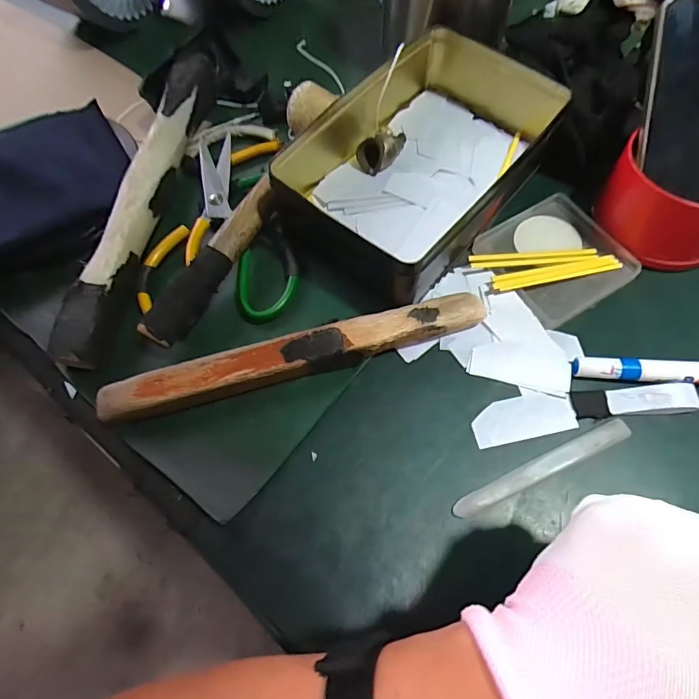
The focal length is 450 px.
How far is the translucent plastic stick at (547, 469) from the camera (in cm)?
29.8
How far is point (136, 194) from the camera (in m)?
0.38
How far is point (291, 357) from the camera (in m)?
0.32
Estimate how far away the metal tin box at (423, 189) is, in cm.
37.3
